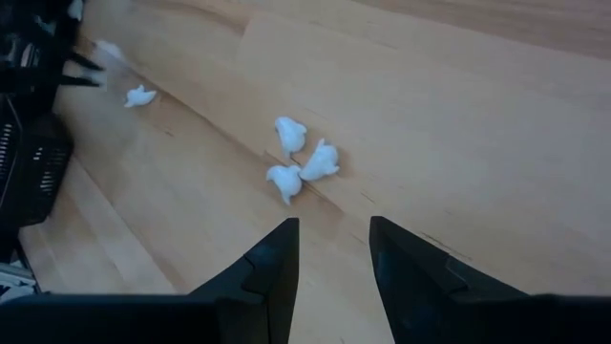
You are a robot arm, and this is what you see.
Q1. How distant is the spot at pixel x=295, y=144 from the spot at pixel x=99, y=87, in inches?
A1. Approx. 12.1 in.

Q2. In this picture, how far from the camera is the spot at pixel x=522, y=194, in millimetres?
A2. Approx. 131 mm.

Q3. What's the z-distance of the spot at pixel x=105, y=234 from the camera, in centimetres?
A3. Approx. 33.1 cm.

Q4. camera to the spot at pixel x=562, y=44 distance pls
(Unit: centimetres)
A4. Approx. 12.7 cm.

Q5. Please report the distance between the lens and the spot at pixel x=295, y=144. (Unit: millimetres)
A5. Approx. 191 mm.

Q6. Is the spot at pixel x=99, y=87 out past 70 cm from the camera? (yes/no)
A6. No.

